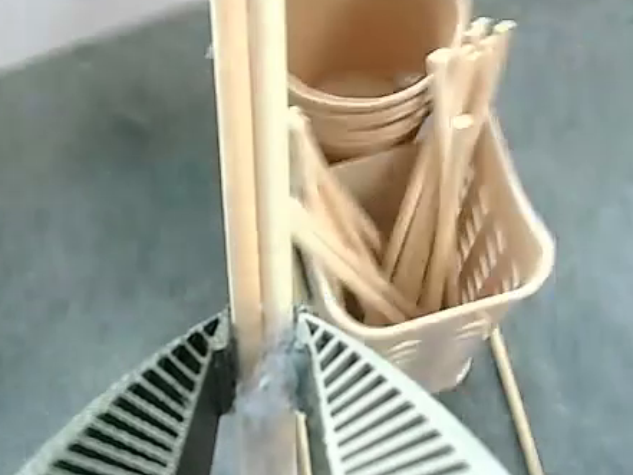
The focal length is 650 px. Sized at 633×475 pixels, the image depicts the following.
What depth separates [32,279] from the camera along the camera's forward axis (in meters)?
0.381

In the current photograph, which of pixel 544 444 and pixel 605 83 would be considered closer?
pixel 544 444

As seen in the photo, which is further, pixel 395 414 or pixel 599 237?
pixel 599 237

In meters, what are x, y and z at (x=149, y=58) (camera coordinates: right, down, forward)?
(-0.115, -0.124, 0.440)

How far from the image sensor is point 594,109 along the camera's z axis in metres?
0.408

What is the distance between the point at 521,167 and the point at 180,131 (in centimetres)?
21.4

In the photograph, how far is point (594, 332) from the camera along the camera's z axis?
0.355 metres

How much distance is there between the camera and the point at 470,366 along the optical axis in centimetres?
35.0

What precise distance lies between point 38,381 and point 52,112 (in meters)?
0.180

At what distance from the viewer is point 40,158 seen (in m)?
0.414

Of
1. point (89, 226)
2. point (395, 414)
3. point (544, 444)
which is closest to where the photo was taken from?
point (395, 414)

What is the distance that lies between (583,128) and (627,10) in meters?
0.097

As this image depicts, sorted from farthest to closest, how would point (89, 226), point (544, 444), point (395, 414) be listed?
point (89, 226), point (544, 444), point (395, 414)

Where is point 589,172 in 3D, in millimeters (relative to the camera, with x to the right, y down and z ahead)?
(160, -38, 392)

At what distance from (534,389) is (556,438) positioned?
0.025 metres

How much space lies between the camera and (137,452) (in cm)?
9.4

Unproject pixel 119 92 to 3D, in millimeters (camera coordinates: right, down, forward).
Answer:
(-133, -98, 431)

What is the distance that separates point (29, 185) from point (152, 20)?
0.146 meters

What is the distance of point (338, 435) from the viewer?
9.7 cm

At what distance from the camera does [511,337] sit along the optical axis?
1.166 feet

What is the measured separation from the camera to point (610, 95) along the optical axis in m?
0.412

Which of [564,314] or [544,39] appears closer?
[564,314]

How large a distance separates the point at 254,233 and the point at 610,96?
0.359 m
